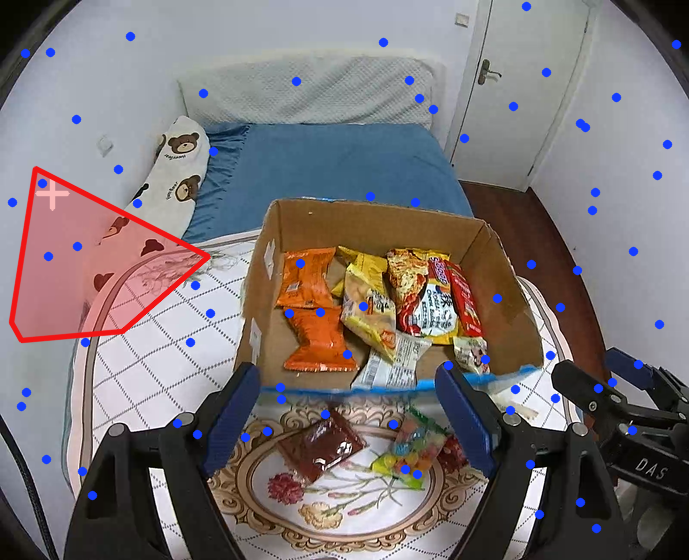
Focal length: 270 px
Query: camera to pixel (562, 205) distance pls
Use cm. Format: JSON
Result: {"value_cm": 138.8}
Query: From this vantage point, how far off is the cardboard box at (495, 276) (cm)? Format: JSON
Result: {"value_cm": 34.1}
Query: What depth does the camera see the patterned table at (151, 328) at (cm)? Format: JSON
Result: {"value_cm": 29.1}
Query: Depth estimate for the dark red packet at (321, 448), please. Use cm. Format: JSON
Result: {"value_cm": 25.5}
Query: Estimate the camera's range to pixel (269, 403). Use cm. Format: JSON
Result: {"value_cm": 27.9}
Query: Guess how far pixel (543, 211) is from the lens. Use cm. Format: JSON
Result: {"value_cm": 161.5}
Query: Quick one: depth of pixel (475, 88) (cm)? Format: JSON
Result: {"value_cm": 109.7}
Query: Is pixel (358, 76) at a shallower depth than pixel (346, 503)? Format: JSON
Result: {"value": false}
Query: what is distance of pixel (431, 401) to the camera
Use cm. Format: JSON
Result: {"value_cm": 28.0}
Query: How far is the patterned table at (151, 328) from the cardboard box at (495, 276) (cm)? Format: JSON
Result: {"value_cm": 49.3}
